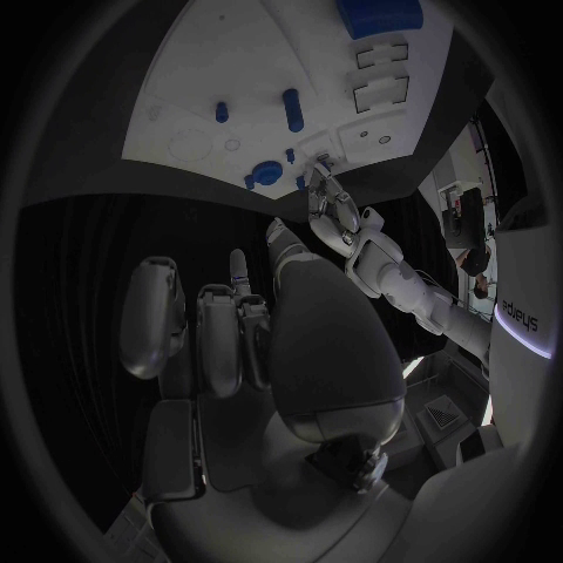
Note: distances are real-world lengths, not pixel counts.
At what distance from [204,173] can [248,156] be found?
8.6cm

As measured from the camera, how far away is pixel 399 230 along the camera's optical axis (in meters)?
1.001

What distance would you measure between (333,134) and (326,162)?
7.2cm

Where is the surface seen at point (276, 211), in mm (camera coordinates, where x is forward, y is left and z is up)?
(594, 7, 218)

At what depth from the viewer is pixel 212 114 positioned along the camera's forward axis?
12.6 cm

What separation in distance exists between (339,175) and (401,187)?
1.000 feet

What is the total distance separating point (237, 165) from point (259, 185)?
0.104 m

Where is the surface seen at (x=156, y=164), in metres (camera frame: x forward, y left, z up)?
(0.179, 0.194, 0.149)

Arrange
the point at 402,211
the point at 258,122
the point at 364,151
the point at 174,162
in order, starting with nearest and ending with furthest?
the point at 258,122 → the point at 174,162 → the point at 364,151 → the point at 402,211

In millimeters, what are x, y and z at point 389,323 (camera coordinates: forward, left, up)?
(1100, -934, -281)

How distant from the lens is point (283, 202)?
0.506 meters

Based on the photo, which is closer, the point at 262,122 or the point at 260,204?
the point at 262,122

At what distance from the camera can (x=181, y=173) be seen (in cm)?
22.5

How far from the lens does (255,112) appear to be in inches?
5.47

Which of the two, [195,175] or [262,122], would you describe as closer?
[262,122]

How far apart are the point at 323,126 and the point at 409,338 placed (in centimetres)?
146.2

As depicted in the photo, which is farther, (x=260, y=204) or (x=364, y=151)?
(x=260, y=204)

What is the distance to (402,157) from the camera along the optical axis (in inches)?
9.96

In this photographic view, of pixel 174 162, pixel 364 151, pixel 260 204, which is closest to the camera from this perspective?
pixel 174 162

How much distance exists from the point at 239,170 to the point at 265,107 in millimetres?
153

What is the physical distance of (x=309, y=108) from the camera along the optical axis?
14.2cm

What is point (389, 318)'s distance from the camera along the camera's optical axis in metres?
1.105

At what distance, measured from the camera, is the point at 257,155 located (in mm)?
240
